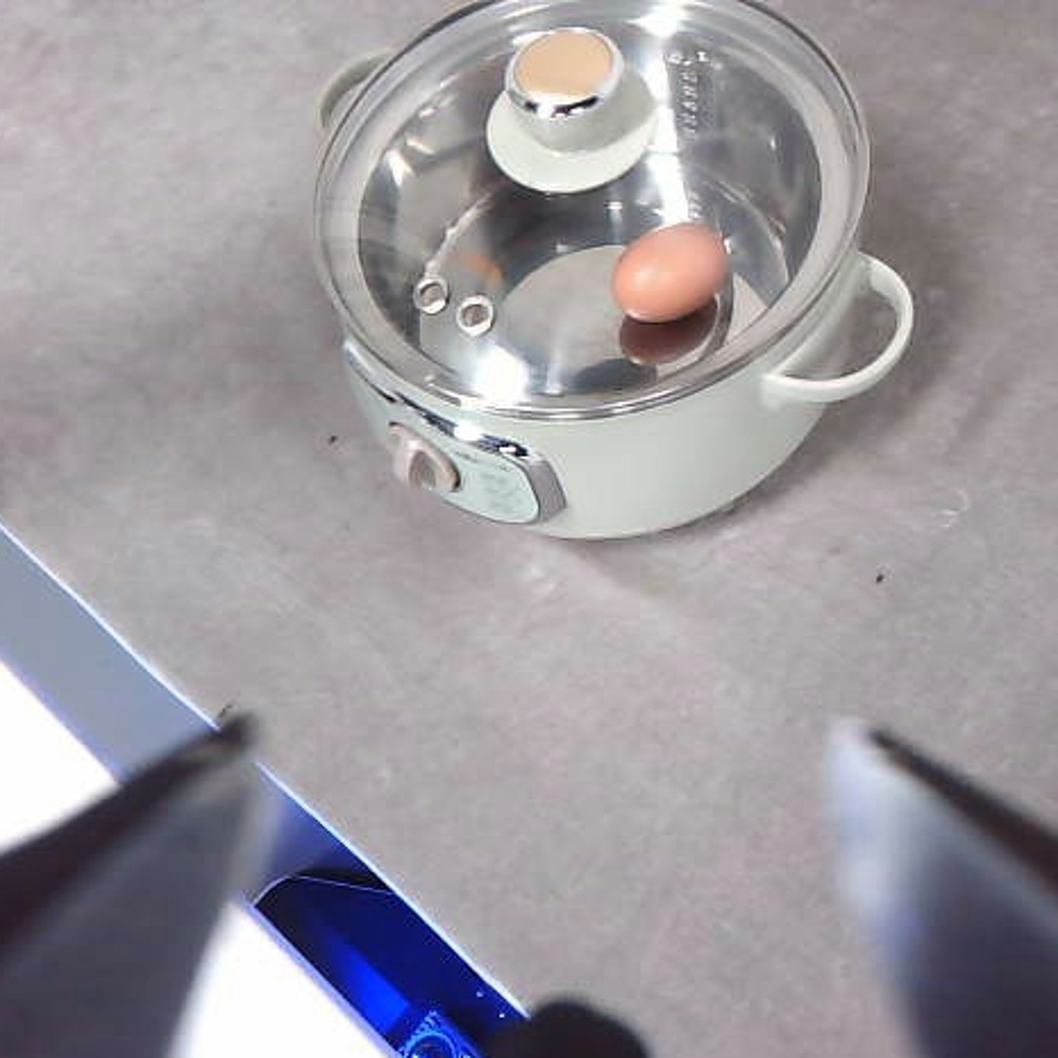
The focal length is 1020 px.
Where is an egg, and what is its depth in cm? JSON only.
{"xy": [670, 273], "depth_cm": 45.0}
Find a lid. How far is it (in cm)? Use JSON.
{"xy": [468, 273], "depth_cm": 54.6}
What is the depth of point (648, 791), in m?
0.470
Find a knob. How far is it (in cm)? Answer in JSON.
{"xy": [423, 466], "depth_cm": 45.4}
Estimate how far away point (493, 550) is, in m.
0.529
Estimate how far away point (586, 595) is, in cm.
51.2
